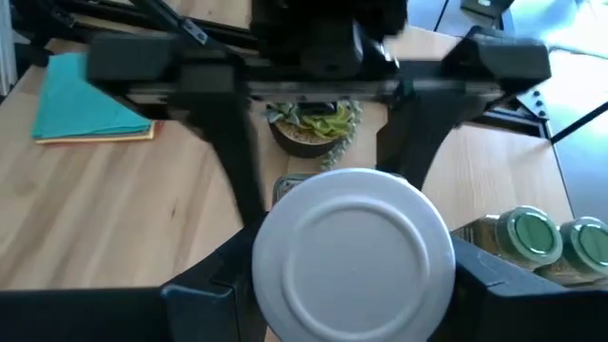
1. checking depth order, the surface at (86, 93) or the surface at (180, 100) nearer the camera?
The surface at (180, 100).
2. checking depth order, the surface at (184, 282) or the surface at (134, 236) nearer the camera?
The surface at (184, 282).
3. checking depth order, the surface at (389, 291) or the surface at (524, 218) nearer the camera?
The surface at (389, 291).
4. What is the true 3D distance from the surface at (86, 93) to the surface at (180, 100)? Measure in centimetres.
36.0 centimetres.
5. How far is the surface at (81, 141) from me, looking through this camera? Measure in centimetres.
36.2 centimetres.
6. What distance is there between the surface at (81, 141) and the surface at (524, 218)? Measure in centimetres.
46.1 centimetres.
